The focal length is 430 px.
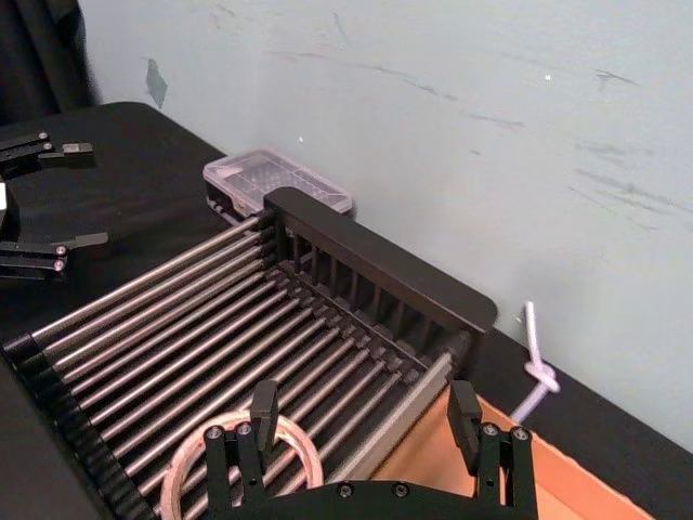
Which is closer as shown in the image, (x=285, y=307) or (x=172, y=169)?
(x=285, y=307)

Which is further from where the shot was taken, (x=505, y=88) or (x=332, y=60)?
(x=332, y=60)

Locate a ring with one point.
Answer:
[173,488]

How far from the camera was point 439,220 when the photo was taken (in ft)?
1.262

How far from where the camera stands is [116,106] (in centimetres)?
70.8

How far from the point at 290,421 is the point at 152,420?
0.323ft

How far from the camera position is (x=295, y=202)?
0.361 m

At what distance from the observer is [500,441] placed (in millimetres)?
151

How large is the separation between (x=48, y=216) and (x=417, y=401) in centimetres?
45.6

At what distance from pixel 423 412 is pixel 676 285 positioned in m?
0.181

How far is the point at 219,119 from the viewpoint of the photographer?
584 millimetres

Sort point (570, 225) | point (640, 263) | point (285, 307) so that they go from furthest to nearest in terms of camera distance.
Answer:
1. point (285, 307)
2. point (570, 225)
3. point (640, 263)

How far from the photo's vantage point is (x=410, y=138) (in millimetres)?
368

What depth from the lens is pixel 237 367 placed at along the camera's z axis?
0.322 meters

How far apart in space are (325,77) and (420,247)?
18.8 centimetres

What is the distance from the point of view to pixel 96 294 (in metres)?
0.388

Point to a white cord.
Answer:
(537, 364)

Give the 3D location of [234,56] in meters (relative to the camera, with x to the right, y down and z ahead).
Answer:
(-0.135, -0.246, 0.497)

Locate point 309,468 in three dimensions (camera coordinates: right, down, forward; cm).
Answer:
(-2.5, 12.4, 26.1)
